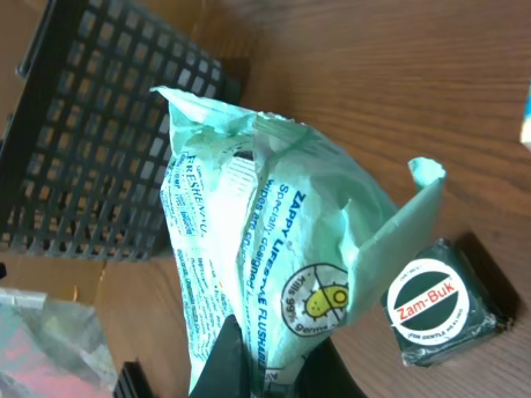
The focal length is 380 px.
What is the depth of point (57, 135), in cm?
46.1
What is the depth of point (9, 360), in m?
0.867
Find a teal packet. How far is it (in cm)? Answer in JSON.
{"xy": [294, 238], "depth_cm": 6.4}
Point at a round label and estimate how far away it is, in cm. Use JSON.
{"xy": [428, 293], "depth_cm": 24.5}
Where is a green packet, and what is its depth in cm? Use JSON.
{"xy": [443, 314], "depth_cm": 23.3}
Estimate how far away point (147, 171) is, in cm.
54.5
